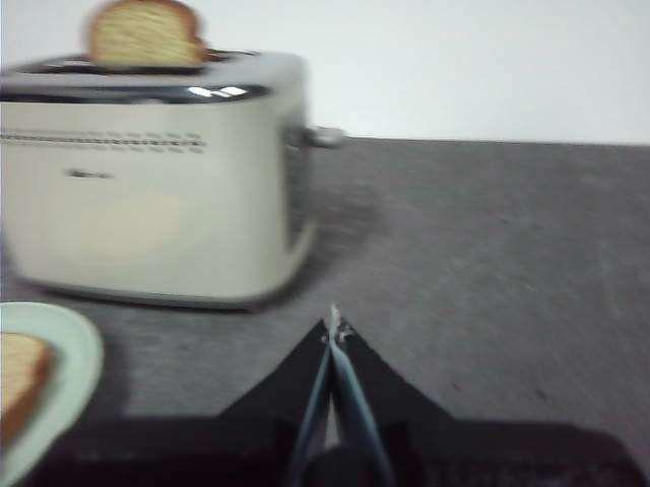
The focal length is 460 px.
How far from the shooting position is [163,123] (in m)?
0.286

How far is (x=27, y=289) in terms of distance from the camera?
409 mm

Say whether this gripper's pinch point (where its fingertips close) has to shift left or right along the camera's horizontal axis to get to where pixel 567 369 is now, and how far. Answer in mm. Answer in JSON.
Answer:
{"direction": "right", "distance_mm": 159}

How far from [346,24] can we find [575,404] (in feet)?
1.970

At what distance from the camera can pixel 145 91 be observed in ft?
0.929

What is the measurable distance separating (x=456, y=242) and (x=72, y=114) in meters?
0.346

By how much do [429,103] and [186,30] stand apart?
0.454 meters

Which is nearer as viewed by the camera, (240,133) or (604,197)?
(240,133)

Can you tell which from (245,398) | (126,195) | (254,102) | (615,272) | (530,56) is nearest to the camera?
(245,398)

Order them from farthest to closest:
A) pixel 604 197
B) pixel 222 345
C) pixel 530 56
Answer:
pixel 530 56 > pixel 604 197 > pixel 222 345

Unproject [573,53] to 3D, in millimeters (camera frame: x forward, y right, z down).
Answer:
(651, 340, -268)

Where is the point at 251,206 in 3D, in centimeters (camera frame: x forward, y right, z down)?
(32.2, -5.8, -2.5)

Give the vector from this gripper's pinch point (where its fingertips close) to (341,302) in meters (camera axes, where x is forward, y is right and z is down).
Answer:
(0.250, 0.007, 0.025)

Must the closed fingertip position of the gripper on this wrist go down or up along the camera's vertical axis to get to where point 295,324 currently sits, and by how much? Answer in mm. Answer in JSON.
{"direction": "down", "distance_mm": 39}

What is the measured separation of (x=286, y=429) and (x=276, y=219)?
0.931ft

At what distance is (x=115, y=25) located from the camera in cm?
36.1

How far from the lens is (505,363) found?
31.9 cm

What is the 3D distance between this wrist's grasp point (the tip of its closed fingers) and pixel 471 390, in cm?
20.3

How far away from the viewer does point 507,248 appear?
17.68 inches

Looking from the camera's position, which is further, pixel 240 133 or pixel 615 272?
pixel 615 272

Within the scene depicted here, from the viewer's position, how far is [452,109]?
0.718 m

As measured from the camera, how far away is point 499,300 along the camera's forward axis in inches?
14.94

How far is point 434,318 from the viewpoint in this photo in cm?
36.3

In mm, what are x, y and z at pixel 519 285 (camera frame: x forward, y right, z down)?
(397, 161, 38)

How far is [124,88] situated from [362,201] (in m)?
0.318

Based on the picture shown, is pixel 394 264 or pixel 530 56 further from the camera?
pixel 530 56

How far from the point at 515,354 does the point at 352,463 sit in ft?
0.895
